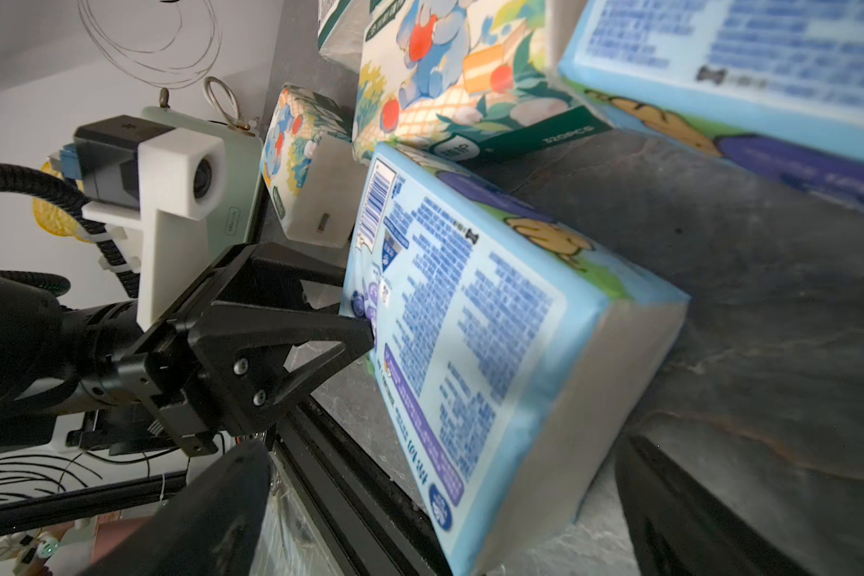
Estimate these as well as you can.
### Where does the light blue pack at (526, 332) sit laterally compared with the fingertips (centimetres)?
right: 2.1 centimetres

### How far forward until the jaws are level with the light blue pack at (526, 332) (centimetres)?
1.2 centimetres

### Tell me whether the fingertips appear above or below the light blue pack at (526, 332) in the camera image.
below

